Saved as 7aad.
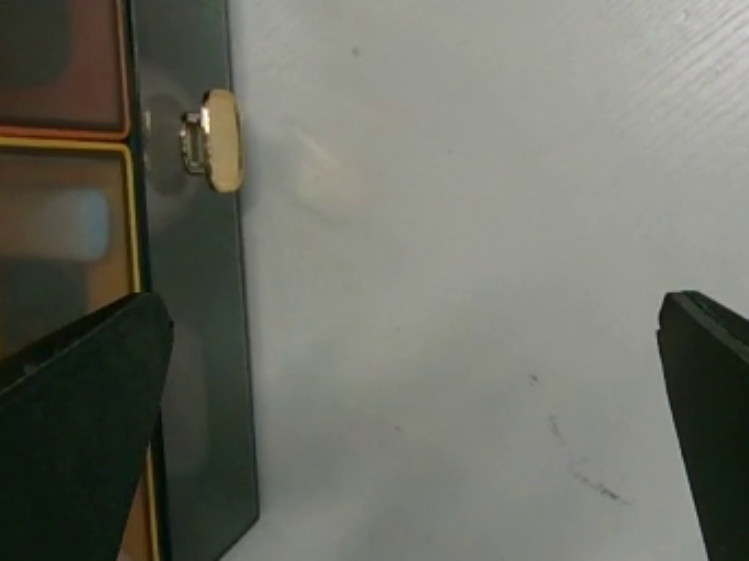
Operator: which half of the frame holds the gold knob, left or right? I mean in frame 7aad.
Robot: Left
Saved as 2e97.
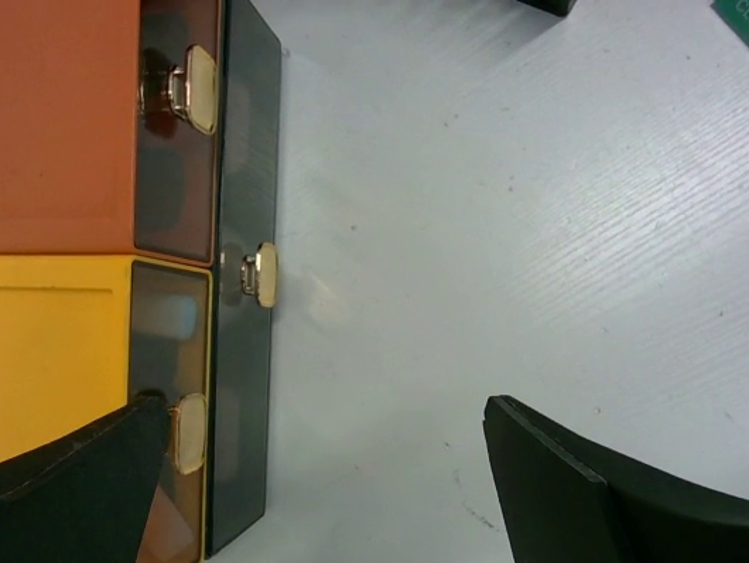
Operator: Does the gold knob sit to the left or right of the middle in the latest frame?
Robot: Left
